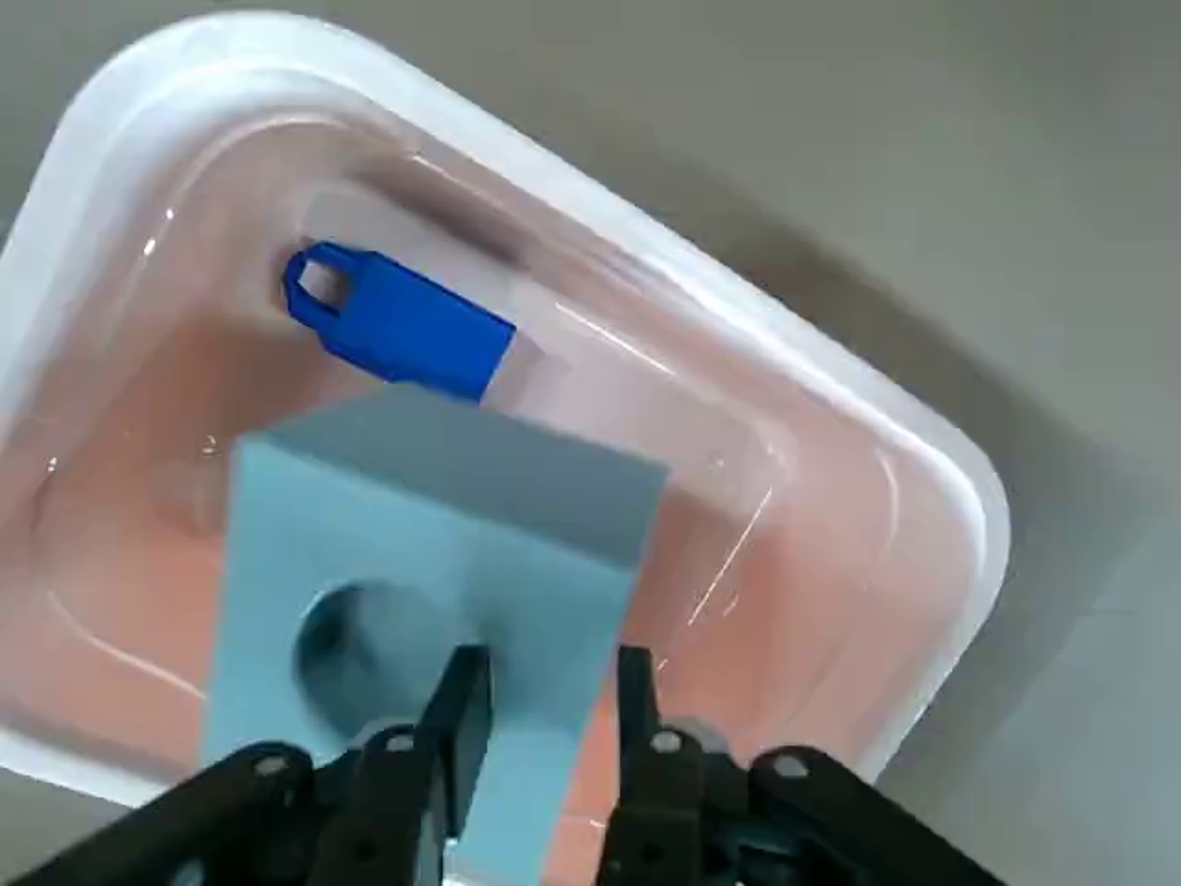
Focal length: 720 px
In this image, is the bright blue plastic toy at (395,325) narrower than 90 millimetres?
1. Yes 2. No
1
Before I go further, how long is the bright blue plastic toy at (395,325)?
1. 102 millimetres 2. 542 millimetres 3. 178 millimetres 4. 311 millimetres
1
I want to know how far the small grey cube-like block at (432,591) is from the camera.
1. 65 millimetres 2. 98 millimetres 3. 226 millimetres 4. 149 millimetres
4
How far is the bright blue plastic toy at (395,325) from where the picture was taken?
1. 536 millimetres 2. 314 millimetres
2
